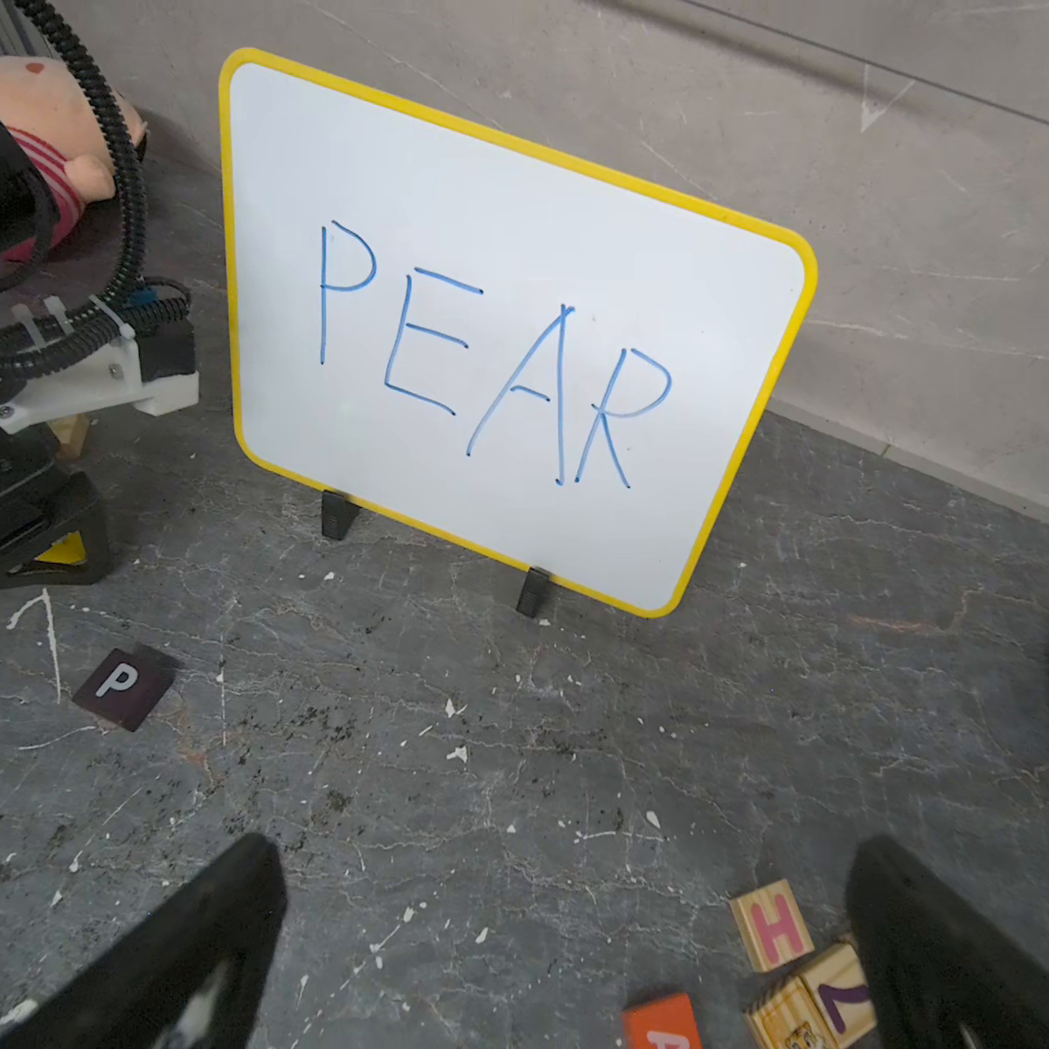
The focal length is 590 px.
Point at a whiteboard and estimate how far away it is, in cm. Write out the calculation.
Pixel: (511, 329)
Edge pixels: (228, 248), (750, 435)
Apparent size = sqrt((750 - 228)^2 + (435 - 248)^2) = 554 px
Real size: about 29.7 cm
Distance from the camera = focal length * real size / apparent size = 590 * 29.7 / 554 = 31.6 cm
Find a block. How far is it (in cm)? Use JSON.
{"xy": [767, 912], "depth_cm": 29.4}
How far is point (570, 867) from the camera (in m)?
0.304
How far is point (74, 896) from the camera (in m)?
0.266
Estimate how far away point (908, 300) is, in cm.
45.0
